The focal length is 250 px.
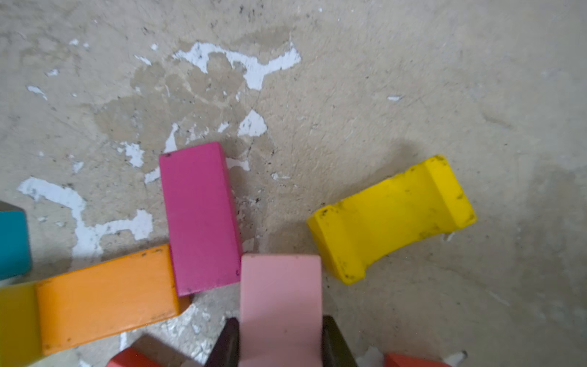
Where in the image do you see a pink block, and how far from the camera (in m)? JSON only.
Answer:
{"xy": [280, 290], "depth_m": 0.088}

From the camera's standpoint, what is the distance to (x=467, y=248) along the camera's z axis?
5.00 inches

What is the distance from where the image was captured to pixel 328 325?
0.09 metres

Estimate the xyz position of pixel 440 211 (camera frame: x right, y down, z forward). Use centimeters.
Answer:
(5.9, 1.1, 10.4)

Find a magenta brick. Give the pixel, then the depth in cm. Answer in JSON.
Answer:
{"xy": [198, 218], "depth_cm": 10.5}

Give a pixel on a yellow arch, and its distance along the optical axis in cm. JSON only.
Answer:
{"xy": [392, 218], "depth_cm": 11.4}

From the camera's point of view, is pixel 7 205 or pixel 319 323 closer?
pixel 319 323

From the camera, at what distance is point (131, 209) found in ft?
0.39

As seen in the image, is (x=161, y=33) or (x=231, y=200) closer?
(x=231, y=200)

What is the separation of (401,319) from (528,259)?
70mm

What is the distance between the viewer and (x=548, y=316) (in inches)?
4.86

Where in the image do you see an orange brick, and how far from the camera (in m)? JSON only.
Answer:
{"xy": [107, 297], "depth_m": 0.096}

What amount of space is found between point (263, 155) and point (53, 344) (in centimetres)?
11.6

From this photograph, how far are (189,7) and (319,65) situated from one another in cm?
8.2

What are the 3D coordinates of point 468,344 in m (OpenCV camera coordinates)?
(0.081, 0.070, 0.118)

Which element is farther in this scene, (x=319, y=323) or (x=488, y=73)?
(x=488, y=73)

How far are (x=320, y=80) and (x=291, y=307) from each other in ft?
0.36

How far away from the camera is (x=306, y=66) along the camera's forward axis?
140mm

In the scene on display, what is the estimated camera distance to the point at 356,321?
0.381 feet

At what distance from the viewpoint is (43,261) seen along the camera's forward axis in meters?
0.11

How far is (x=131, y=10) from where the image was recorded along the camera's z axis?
0.457 ft
